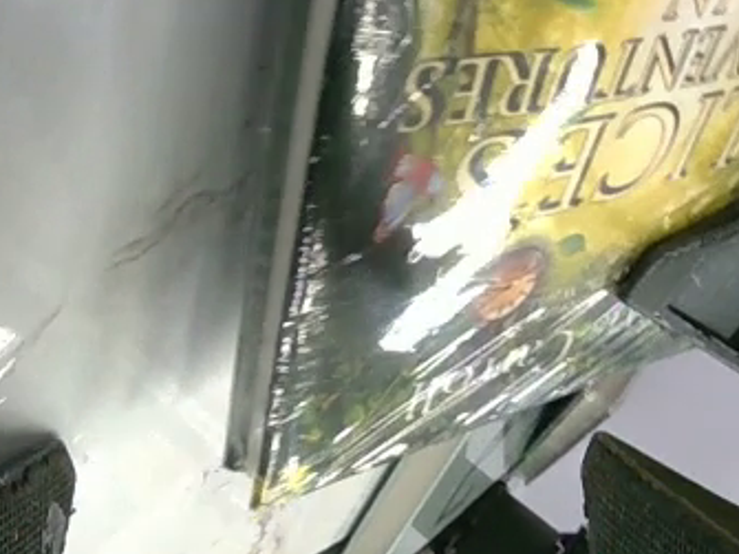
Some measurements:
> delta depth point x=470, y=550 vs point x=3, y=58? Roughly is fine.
approximately 47 cm
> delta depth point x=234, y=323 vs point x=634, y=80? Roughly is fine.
approximately 3 cm
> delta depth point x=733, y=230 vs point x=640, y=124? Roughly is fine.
approximately 3 cm
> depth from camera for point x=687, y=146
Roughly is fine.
approximately 17 cm
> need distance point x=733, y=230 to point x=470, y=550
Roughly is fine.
approximately 42 cm
